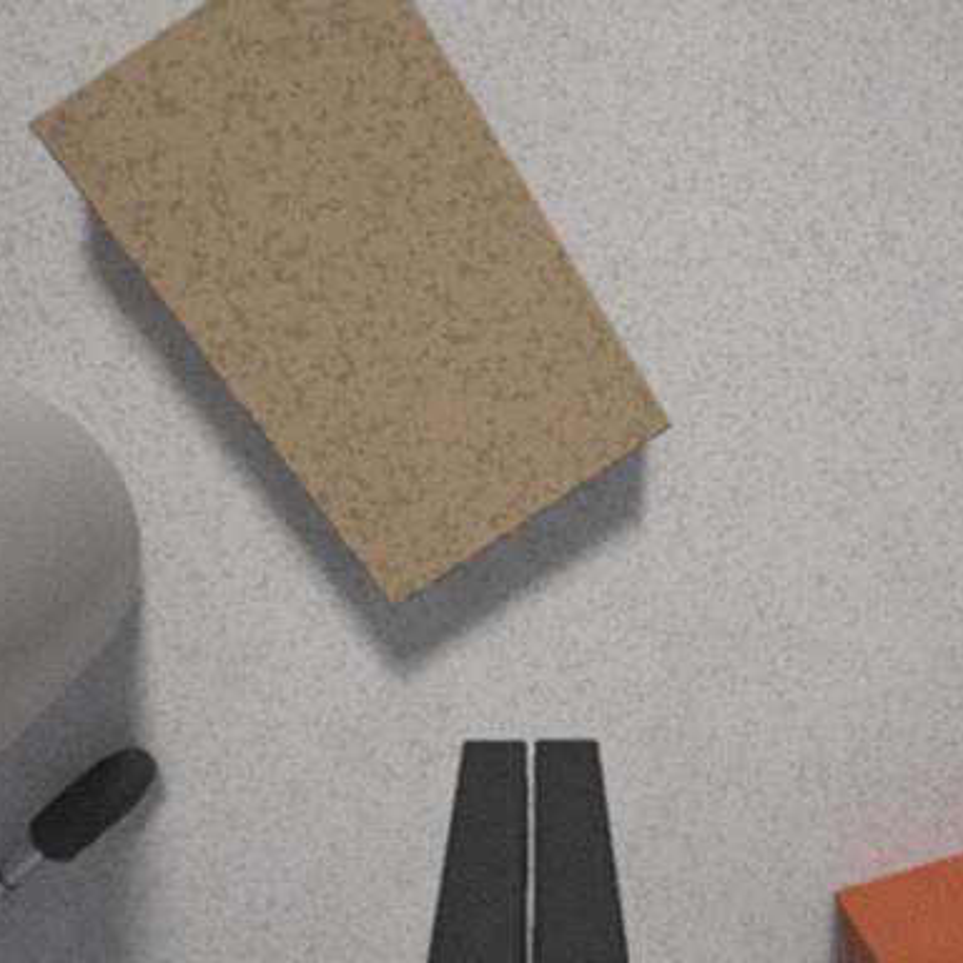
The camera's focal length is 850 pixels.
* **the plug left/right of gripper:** left
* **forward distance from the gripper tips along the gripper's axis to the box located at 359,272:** 0.077 m
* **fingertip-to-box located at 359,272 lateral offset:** left by 0.030 m
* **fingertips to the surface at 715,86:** 0.136 m
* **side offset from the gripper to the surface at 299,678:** left by 0.052 m
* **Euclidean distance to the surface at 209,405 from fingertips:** 0.106 m
